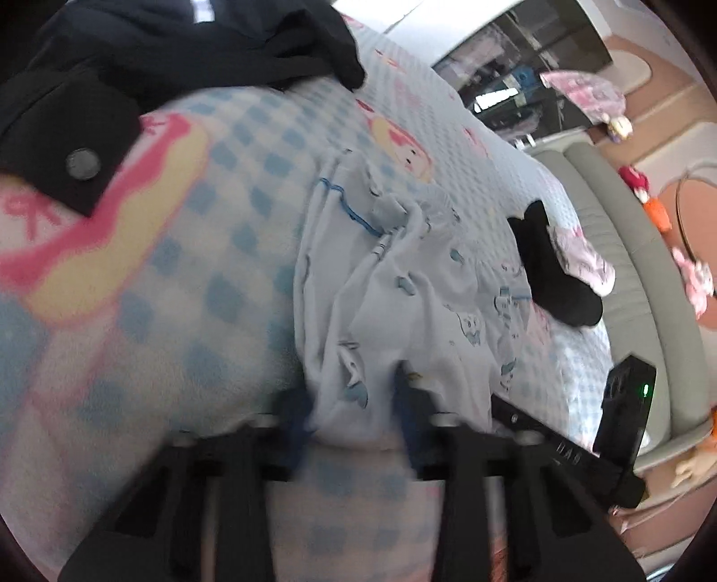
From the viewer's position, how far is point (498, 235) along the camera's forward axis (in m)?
0.391

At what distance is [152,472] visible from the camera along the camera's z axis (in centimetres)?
4.7

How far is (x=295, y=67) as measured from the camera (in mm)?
180

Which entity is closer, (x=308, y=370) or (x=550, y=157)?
(x=308, y=370)

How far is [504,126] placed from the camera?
163.6 cm

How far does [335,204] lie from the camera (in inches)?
5.62

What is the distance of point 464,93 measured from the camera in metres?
1.473

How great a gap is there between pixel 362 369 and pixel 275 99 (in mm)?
187

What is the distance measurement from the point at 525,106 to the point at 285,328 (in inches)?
95.28

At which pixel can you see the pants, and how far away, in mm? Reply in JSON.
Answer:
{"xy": [403, 314], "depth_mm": 128}

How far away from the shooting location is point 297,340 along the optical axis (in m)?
0.106

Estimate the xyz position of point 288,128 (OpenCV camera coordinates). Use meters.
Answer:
(-0.041, -0.108, 0.151)

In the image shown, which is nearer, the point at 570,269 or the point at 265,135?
the point at 265,135

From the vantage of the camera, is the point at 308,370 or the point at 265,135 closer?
the point at 308,370

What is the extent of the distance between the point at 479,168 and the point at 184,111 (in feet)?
1.956

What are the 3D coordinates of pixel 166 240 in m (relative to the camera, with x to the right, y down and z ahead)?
(-0.063, -0.019, 0.077)

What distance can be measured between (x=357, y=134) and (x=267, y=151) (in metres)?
0.140

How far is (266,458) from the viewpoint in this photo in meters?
0.063
